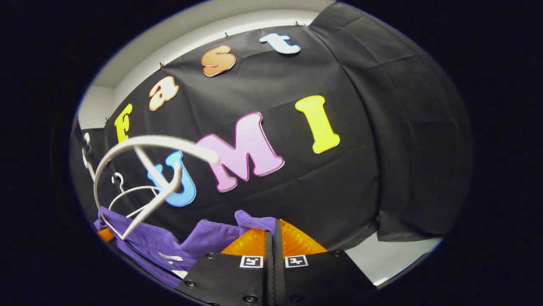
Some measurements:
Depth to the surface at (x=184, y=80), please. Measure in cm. Approximately 55.5 cm.
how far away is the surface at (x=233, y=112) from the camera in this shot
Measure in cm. Approximately 58.2 cm.
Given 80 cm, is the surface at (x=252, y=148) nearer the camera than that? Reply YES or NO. YES.
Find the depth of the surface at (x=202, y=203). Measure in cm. Approximately 61.2 cm.
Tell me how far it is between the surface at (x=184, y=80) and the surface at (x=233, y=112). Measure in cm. Approximately 43.8 cm.
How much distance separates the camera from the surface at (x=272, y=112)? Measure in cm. Approximately 59.3 cm.
